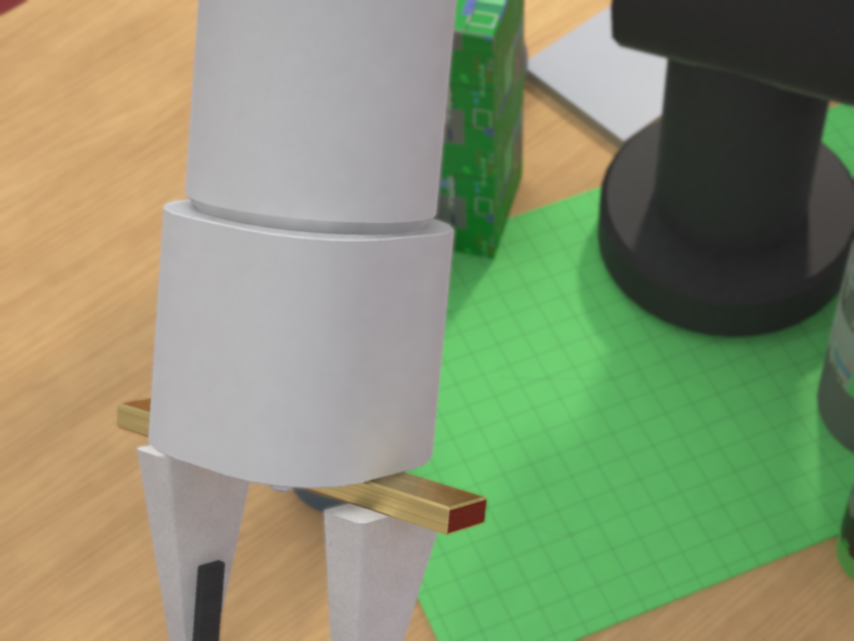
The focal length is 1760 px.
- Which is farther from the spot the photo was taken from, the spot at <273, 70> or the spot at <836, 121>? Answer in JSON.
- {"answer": "spot at <836, 121>"}
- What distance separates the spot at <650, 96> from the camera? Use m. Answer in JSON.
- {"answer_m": 1.009}
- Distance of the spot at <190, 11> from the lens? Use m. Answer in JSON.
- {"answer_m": 1.080}
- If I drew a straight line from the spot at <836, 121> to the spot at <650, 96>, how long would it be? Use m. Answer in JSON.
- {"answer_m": 0.106}
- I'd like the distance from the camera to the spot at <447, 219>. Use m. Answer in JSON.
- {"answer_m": 0.933}
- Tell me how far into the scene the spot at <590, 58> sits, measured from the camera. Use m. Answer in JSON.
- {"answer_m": 1.030}
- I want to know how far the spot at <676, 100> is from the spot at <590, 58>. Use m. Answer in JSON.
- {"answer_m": 0.192}
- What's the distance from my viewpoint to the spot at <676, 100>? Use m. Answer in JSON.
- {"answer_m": 0.845}
